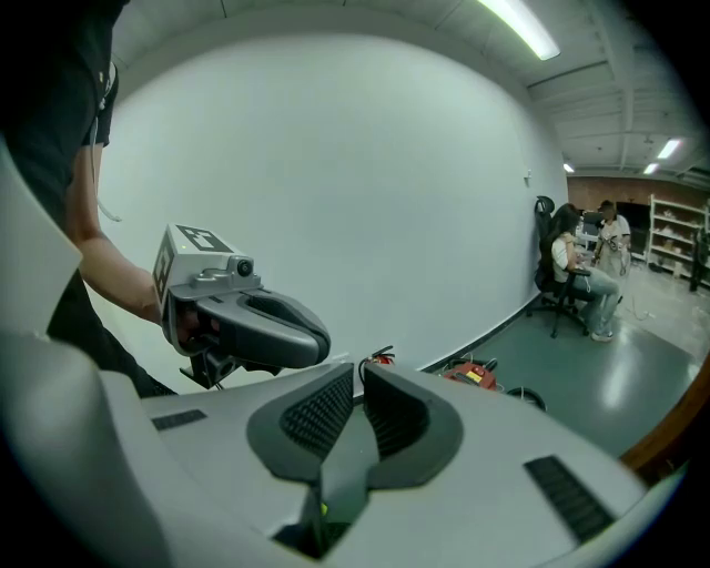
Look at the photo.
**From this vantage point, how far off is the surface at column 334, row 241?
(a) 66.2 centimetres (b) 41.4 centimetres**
a

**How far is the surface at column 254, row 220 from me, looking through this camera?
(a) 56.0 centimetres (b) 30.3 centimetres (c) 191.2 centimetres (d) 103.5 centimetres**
a

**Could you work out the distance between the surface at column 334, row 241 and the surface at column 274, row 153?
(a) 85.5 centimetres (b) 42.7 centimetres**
b

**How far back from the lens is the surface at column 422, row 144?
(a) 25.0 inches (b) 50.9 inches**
a

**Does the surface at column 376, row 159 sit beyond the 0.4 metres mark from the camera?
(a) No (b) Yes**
b

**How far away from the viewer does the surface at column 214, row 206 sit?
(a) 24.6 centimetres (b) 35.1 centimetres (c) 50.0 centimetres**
c

